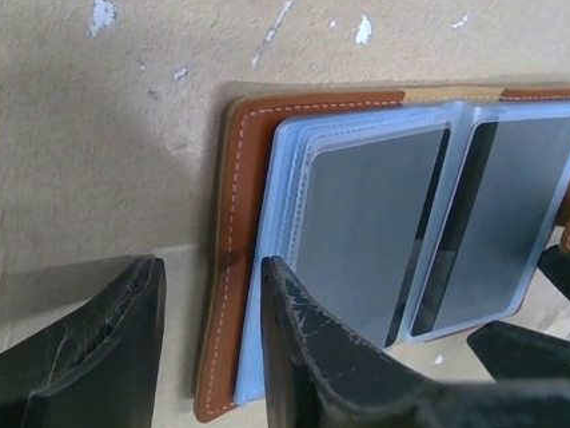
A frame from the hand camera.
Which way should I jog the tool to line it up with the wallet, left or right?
right
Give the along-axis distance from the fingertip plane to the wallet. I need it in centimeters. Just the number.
2.0
